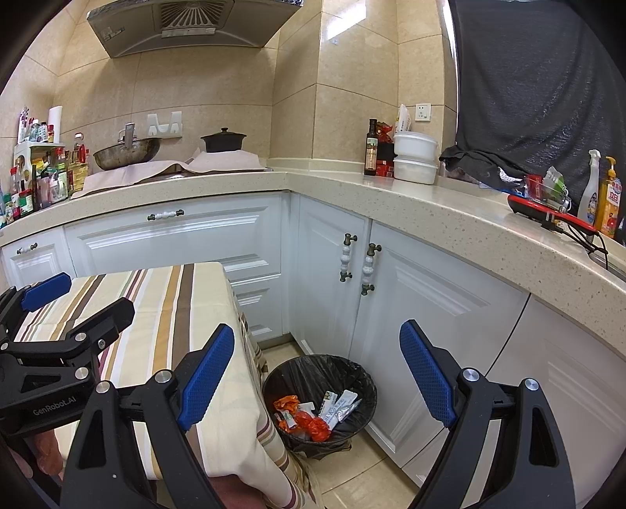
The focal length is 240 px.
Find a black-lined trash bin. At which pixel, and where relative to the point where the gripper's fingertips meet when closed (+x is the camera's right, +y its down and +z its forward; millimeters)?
[318,399], offset (6, 321, 428)

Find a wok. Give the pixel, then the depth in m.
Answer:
[126, 150], 0.578 m

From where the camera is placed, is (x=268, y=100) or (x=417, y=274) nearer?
(x=417, y=274)

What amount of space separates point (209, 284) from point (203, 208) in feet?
0.959

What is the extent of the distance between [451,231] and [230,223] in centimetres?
64.5

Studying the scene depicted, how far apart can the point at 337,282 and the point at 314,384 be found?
0.282 m

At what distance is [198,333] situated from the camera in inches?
13.70

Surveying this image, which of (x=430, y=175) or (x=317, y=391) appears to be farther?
(x=430, y=175)

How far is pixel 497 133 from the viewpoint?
24.47 inches

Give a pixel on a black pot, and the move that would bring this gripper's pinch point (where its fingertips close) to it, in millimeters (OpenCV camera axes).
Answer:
(222, 141), offset (-370, -518, 686)

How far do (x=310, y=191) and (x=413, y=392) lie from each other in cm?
56.1

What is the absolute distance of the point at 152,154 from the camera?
0.710m

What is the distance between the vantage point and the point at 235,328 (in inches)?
15.09

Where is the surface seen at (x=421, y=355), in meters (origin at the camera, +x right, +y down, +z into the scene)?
(0.046, 0.040, 0.091)

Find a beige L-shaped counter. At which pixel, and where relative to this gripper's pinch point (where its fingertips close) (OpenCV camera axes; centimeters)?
[430, 203], offset (16.8, -12.5, 19.0)

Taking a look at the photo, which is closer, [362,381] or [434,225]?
[434,225]

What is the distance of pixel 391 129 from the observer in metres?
0.833

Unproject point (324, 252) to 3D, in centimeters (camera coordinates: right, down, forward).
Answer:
(2.3, -2.9, 67.5)

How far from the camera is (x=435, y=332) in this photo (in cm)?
37.8

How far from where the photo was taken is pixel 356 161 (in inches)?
37.22

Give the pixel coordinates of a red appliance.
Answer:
(547,210)

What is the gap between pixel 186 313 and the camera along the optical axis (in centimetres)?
38.9
